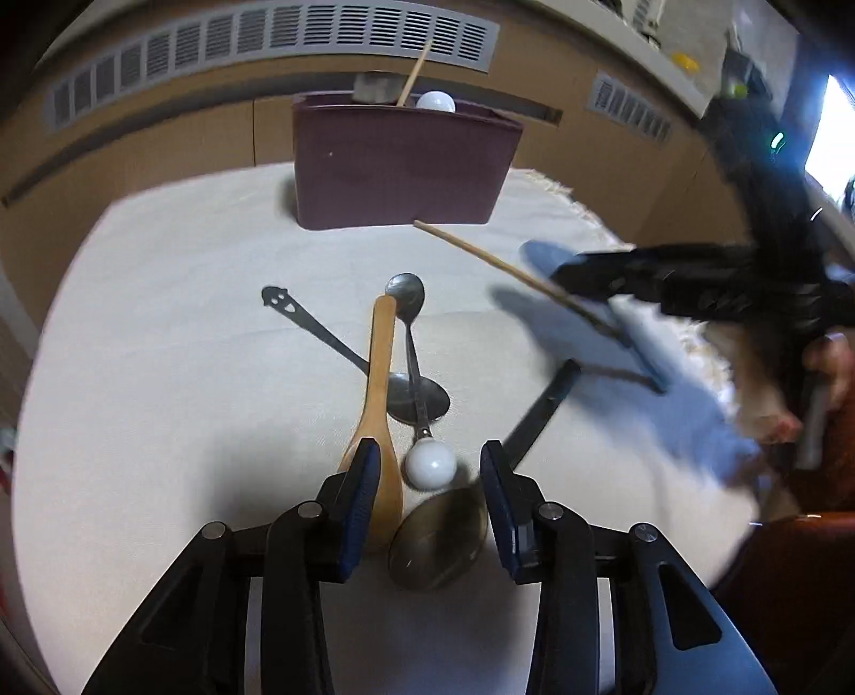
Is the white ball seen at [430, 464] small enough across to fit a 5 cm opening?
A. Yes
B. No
A
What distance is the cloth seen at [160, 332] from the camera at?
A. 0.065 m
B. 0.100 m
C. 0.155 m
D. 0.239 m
C
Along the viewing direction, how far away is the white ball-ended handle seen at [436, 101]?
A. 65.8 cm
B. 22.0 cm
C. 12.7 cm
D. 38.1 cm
B
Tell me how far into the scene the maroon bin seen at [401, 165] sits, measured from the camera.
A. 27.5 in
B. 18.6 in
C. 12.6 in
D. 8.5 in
D
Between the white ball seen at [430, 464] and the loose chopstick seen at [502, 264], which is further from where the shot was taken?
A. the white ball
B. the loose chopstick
B
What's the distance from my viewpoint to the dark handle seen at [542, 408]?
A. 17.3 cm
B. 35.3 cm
A
